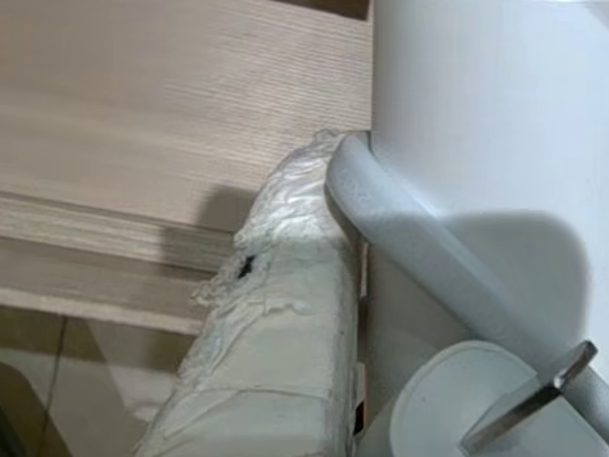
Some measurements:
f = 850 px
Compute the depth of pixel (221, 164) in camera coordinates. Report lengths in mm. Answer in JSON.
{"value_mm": 538}
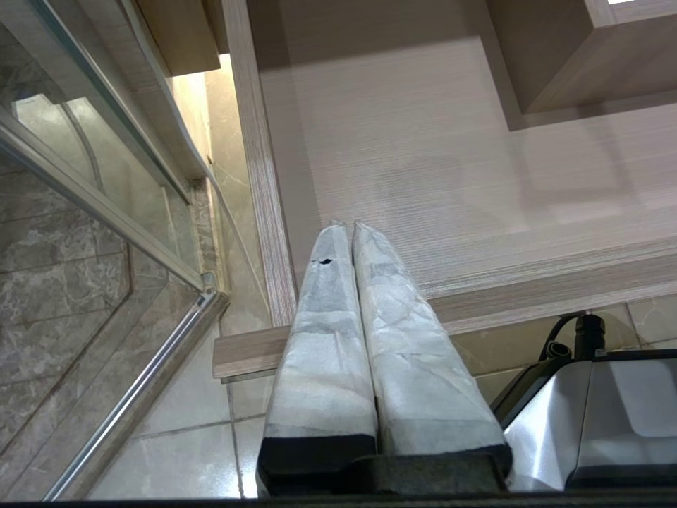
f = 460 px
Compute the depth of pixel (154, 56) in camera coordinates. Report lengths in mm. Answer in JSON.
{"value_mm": 423}
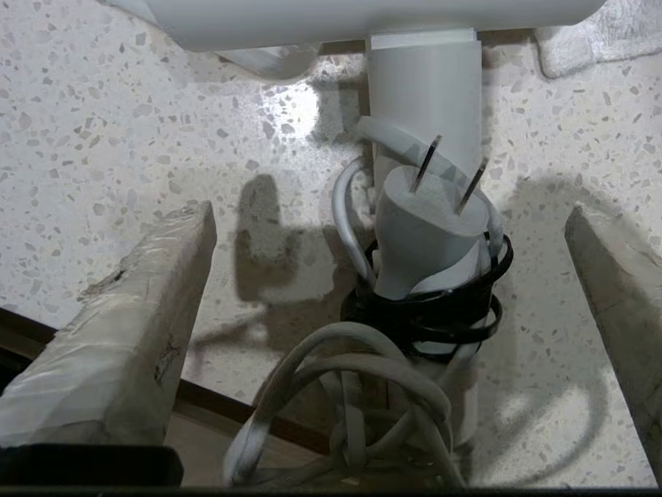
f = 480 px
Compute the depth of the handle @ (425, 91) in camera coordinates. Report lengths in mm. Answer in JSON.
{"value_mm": 144}
